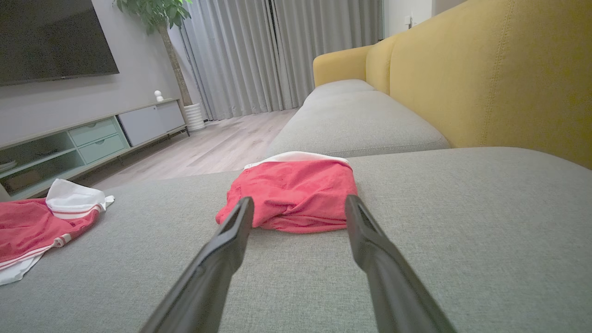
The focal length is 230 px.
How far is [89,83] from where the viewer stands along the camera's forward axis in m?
2.14

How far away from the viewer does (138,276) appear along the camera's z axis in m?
0.26

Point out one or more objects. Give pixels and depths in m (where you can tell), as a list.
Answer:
- crumpled garment (36, 226)
- folded garment (296, 189): 0.308 m

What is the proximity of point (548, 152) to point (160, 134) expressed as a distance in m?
2.98

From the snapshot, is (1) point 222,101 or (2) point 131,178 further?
(1) point 222,101

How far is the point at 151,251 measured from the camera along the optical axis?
0.951ft

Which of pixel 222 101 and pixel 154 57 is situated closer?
pixel 154 57

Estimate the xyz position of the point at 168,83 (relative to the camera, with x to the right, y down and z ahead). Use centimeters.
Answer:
(-180.0, -142.7, 316.1)

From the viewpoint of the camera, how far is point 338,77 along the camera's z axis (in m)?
2.62

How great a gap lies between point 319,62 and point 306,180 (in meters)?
2.72

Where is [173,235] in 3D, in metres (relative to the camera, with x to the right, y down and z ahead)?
(-0.168, 0.070, 0.311)

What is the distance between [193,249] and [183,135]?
3330 millimetres

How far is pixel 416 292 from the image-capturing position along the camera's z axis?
0.201 feet

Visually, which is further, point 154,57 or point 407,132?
point 154,57

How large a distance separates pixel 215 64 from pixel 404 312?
4258mm

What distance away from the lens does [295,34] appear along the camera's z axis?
325.6 centimetres

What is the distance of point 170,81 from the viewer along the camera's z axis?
319.7cm

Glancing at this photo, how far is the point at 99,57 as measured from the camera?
7.057 feet
